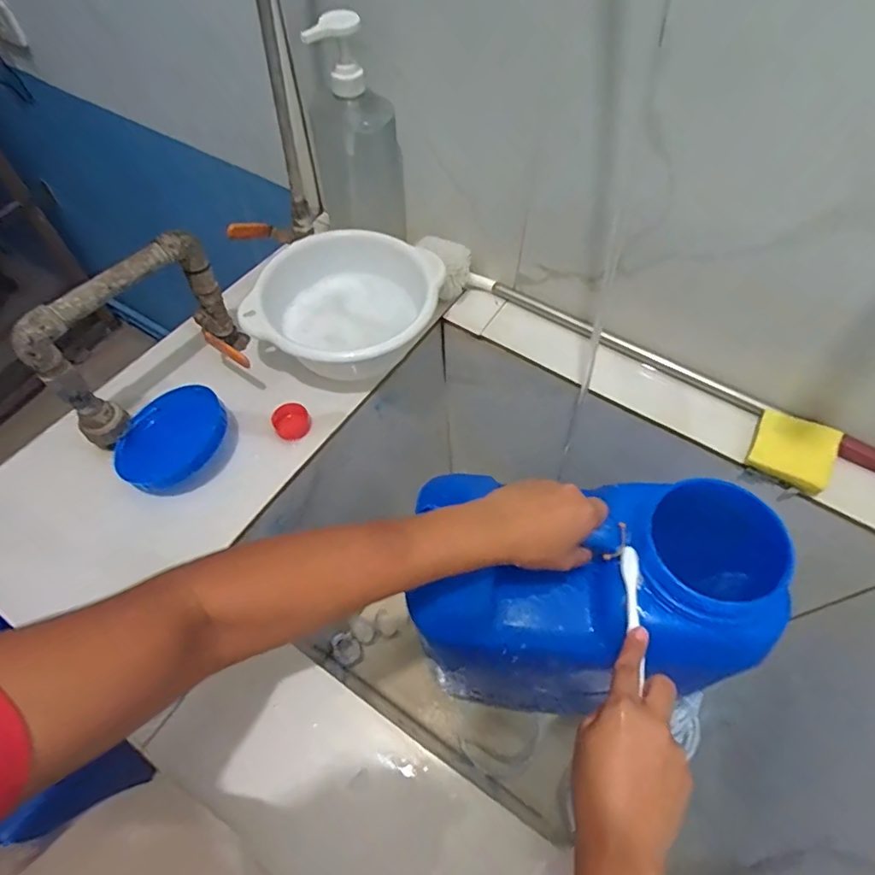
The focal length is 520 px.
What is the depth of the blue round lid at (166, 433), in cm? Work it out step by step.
Edges: (124, 482), (225, 406)
Real size ≈ 13.3 cm
Apparent size = sqrt((225 - 124)^2 + (482 - 406)^2) = 126 px
Depth = focal length * real size / apparent size = 520 * 13.3 / 126 = 54.9 cm
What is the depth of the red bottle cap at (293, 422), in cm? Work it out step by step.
Edges: (270, 422), (311, 422)
Real size ≈ 4.6 cm
Apparent size = 311 - 270 = 41 px
Depth = focal length * real size / apparent size = 520 * 4.6 / 41 = 58.3 cm
